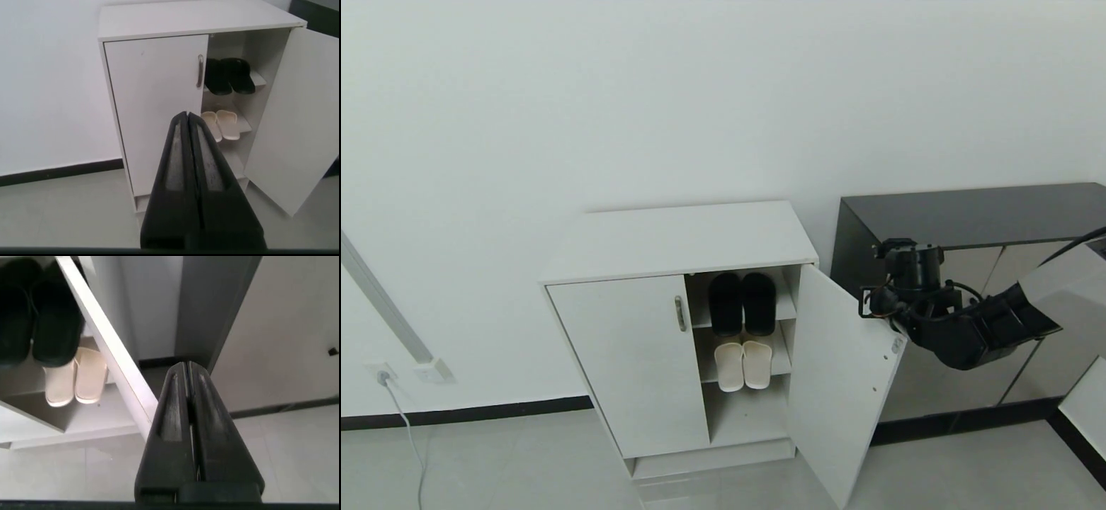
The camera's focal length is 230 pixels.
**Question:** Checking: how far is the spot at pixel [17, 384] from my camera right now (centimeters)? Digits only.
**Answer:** 63.9

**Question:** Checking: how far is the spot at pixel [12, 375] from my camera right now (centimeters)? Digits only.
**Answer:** 63.0

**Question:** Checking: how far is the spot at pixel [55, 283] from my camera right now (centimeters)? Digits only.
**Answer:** 42.6

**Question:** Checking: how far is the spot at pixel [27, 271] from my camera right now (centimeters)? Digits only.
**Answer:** 44.3

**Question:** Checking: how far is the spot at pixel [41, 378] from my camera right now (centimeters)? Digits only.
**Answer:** 66.1

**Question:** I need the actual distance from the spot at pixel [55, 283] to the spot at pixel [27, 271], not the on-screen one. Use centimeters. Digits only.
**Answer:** 7.2

